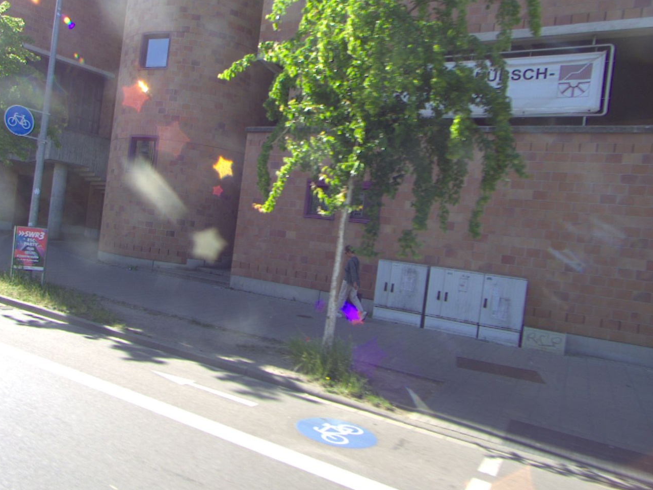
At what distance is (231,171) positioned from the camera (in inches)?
656

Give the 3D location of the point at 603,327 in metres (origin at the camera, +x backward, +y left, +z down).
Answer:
(-10.80, -5.47, 1.58)

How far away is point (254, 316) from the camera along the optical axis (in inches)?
407

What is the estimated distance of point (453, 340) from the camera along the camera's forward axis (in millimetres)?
10647

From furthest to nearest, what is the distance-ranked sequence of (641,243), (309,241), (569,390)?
(309,241), (641,243), (569,390)

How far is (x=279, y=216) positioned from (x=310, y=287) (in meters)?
2.08

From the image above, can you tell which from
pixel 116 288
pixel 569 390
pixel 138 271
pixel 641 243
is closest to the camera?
pixel 569 390

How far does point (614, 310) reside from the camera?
10754mm

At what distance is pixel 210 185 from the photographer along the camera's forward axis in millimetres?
16246

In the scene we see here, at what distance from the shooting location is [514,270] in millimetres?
11478

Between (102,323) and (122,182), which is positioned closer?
(102,323)

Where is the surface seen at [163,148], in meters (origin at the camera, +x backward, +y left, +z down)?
(-15.88, 5.31, -3.02)

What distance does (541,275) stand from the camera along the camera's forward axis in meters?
11.3

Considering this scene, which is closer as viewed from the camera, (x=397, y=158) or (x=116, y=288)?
(x=397, y=158)

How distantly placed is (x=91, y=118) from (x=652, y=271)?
24239mm

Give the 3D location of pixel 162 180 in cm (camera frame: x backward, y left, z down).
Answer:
(-1585, 533, -202)

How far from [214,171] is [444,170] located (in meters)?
10.4

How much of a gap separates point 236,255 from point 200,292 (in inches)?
73.4

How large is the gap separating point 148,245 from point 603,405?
1302cm

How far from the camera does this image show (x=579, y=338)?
35.9 feet

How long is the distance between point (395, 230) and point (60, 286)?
26.3ft

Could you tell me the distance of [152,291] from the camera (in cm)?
1187

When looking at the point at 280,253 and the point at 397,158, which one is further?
the point at 280,253
